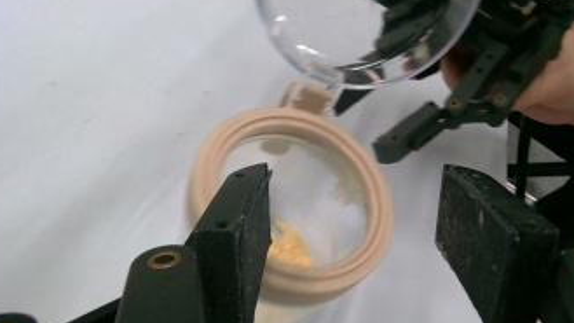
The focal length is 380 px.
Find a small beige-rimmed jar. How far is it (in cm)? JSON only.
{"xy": [311, 219], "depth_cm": 25.0}
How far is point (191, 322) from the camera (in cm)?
5.6
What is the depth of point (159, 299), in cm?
6.0
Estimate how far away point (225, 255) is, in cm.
7.3
